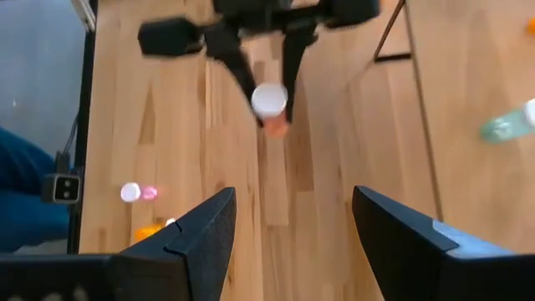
> I need to point straight at the orange bottle located at 270,94. How much left/right, how much up/down in metres? Digits only. Positive means right and down.
[-0.013, -0.023]
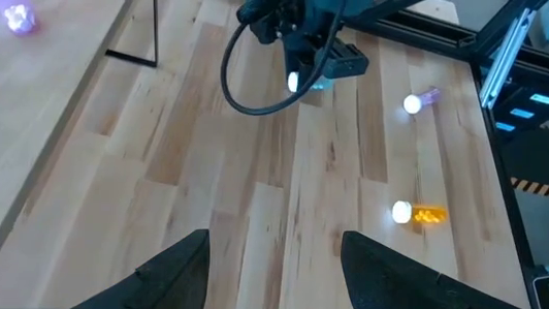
> I need to point straight at the pink bottle located at 21,17. How much left/right, how much up/down in metres? Digits only. Positive means right and down.
[-0.185, -0.092]
